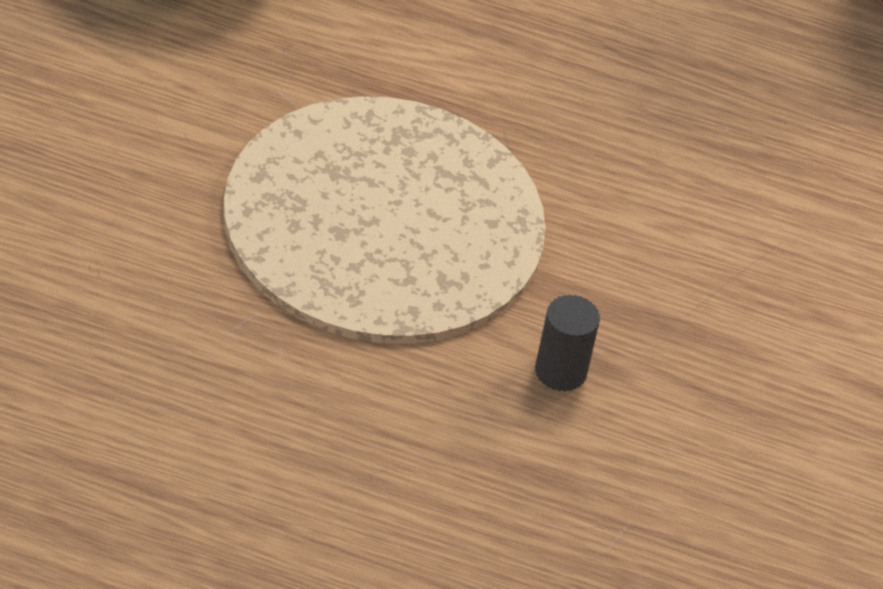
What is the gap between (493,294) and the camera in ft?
4.099

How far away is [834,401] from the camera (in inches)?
48.91

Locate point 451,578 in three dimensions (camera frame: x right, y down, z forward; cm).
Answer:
(0.3, 8.5, 117.7)

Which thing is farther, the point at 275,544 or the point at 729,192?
the point at 729,192

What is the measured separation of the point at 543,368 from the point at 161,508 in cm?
13.2

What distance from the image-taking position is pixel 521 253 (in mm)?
1263

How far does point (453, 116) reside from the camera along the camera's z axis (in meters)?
1.300

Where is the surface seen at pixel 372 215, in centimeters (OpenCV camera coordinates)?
(-2.2, -2.5, 126.6)

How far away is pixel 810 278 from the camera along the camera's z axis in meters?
1.276

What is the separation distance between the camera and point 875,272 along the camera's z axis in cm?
128.2

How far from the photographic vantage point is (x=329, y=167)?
1277mm

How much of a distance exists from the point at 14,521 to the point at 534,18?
0.933 feet

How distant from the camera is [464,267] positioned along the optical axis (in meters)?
1.256

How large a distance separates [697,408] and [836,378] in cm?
4.9

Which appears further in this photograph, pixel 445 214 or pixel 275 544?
pixel 445 214

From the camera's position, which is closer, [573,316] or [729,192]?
[573,316]

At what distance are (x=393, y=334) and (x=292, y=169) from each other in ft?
0.248

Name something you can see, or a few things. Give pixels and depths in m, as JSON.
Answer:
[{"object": "coaster", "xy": [384, 220], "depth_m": 1.265}]
